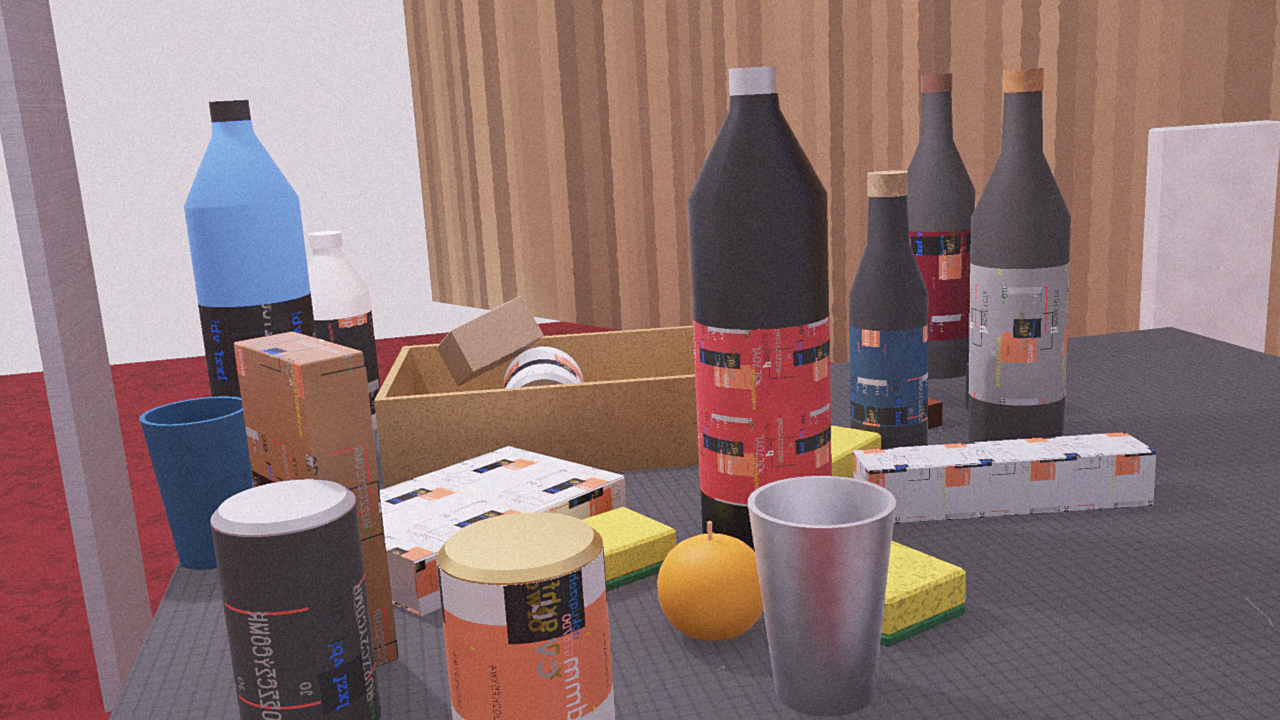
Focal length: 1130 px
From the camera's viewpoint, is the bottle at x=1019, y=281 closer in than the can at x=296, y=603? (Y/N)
N
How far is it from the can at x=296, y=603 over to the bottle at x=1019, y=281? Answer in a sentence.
The can at x=296, y=603 and the bottle at x=1019, y=281 sit about 60.8 centimetres from each other.
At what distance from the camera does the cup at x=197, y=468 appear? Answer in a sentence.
The depth at the cup at x=197, y=468 is 75.0 centimetres.
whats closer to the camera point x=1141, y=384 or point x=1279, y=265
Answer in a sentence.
Of point x=1141, y=384 and point x=1279, y=265, the shallower in depth is point x=1141, y=384.
